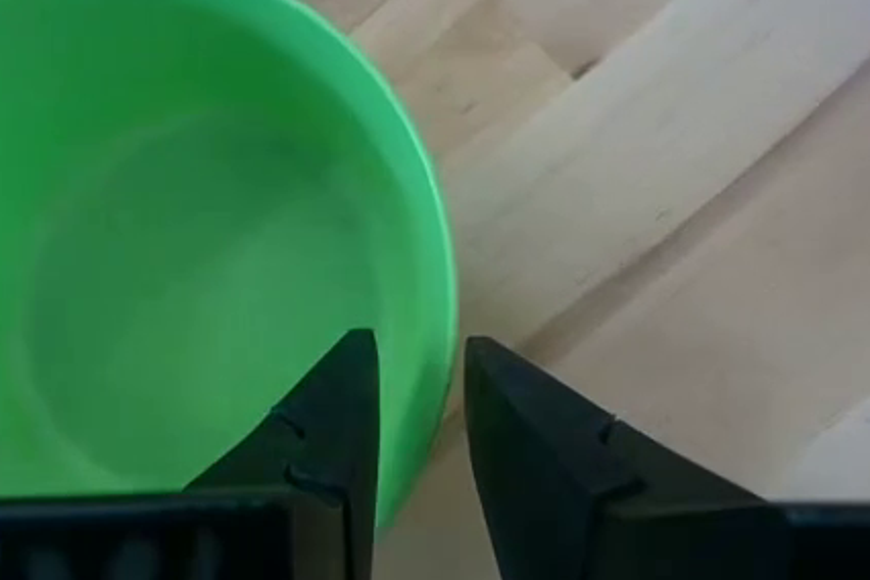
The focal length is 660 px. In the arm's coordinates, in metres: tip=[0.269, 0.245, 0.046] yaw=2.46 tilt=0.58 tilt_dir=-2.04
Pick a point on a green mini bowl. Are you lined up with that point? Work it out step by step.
Green mini bowl: at (119, 262)
Going straight down, the gripper lands at: (428, 362)
Error right in the image ≈ -0.071 m
Error up in the image ≈ 0.024 m
Image right, in the arm's axes = (cos(yaw), sin(yaw)) = (cos(2.46), sin(2.46)) = (-0.777, 0.630)
Image up, in the arm's axes = (-sin(yaw), cos(yaw)) = (-0.630, -0.777)
Move = error right × image right + error up × image up = -0.071 × (-0.777, 0.630) + 0.024 × (-0.630, -0.777) = (0.040, -0.063) m
New position = tip + move = (0.269, 0.245) + (0.040, -0.063) = (0.309, 0.182) m
Length of the move = √(0.040² + (-0.063)²) = 0.075 m
Lined up (within 0.02 m)? 0.075 ≥ 0.02, so no
